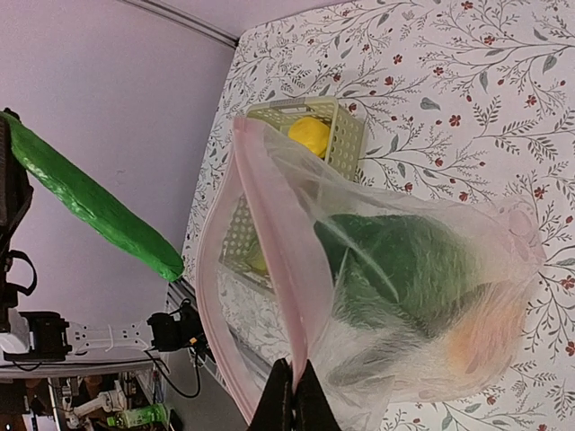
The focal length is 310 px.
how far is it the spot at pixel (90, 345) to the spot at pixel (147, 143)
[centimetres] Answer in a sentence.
The real-world distance between the spot at pixel (90, 345) and the spot at pixel (147, 143) is approximately 50.5 cm.
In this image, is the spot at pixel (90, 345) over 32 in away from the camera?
No
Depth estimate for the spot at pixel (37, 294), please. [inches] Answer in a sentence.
Along the camera's viewing axis, the spot at pixel (37, 294) is 22.9 in out.
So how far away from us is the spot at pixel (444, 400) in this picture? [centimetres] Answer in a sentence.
The camera sees the spot at pixel (444, 400) at a depth of 30.4 cm.
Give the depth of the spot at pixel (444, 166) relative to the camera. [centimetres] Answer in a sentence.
The range from the camera to the spot at pixel (444, 166) is 35.3 cm.
